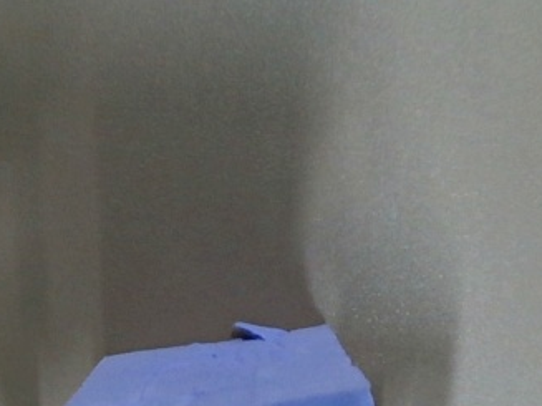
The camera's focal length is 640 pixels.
the surface at (128, 363) depth: 15.6 centimeters.
distance between the surface at (128, 363) and the surface at (2, 176): 5.9 centimeters.
the surface at (254, 128) to the surface at (269, 43) straight line: 2.2 centimeters.
the surface at (2, 176) depth (from camera): 16.6 centimeters.
depth to the surface at (254, 128): 16.9 centimeters.
distance from camera to the surface at (75, 385): 16.6 centimeters.
the surface at (269, 43) distance to camera: 16.9 centimeters.
